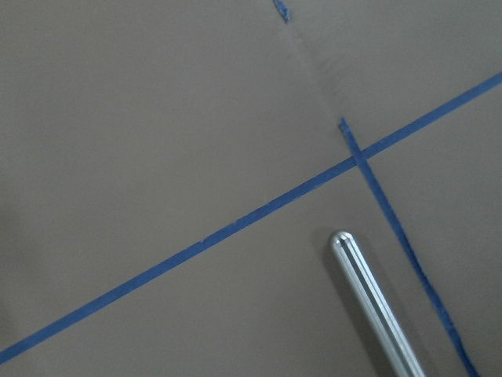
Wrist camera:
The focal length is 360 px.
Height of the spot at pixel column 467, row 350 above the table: 0 millimeters
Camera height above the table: 338 millimeters
